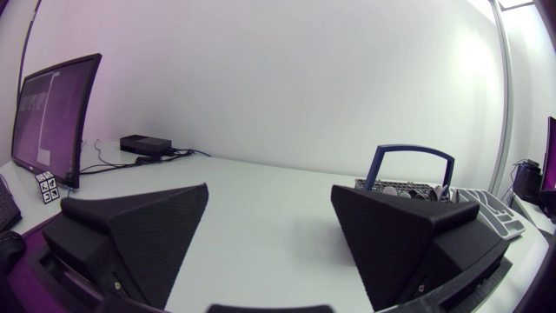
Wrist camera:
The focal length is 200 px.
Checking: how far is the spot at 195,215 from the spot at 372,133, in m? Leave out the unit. 0.811
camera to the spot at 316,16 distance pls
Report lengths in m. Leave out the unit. 0.683
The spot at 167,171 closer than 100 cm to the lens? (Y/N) Y
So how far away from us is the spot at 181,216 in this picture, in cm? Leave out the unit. 7.8
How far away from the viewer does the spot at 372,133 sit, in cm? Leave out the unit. 75.0
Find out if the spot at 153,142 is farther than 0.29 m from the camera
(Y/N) Y
